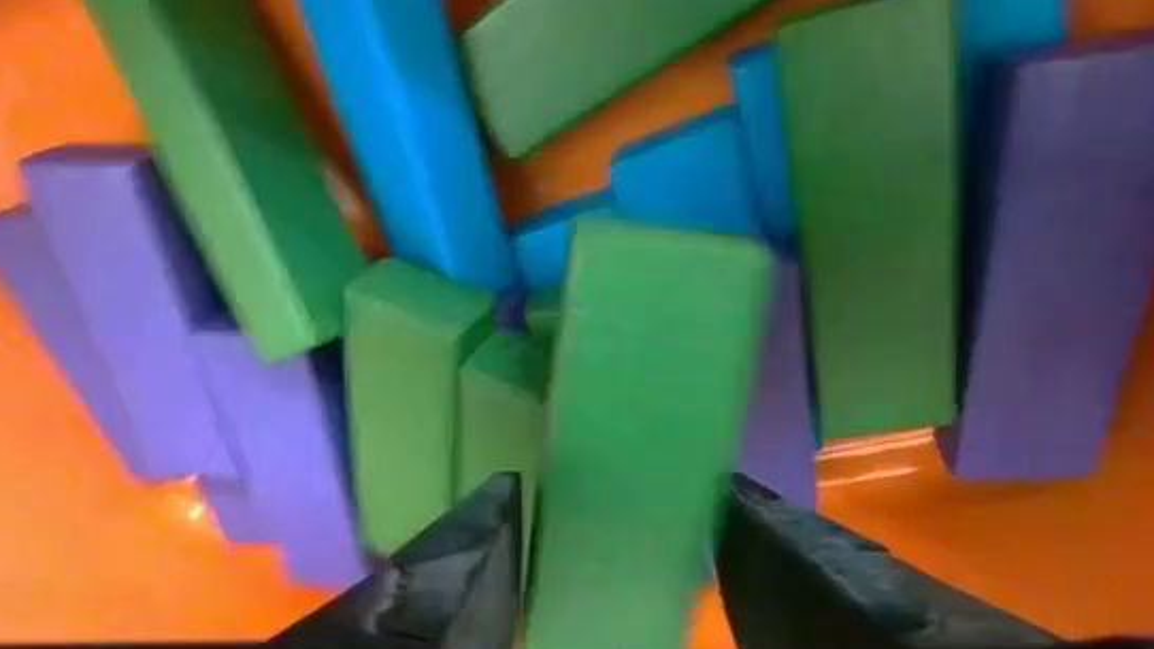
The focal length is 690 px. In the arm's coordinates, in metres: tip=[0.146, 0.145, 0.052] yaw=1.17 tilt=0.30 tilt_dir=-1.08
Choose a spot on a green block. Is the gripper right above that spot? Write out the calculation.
Green block: at (639, 422)
Where the gripper would land: (622, 498)
Offset right in the picture ≈ 0.002 m
Offset up in the picture ≈ 0.019 m
Picture right, in the arm's axes = (cos(yaw), sin(yaw)) = (cos(1.17), sin(1.17)) = (0.390, 0.921)
Picture up, in the arm's axes = (-sin(yaw), cos(yaw)) = (-0.921, 0.390)
Move = offset right · picture right + offset up · picture up = 0.002 · (0.390, 0.921) + 0.019 · (-0.921, 0.390) = (-0.017, 0.009) m
Target = tip + move = (0.146, 0.145) + (-0.017, 0.009) = (0.129, 0.154) m
Distance to move = √((-0.017)² + 0.009²) = 0.019 m
Lined up (within 0.02 m)? 0.019 < 0.02, so yes
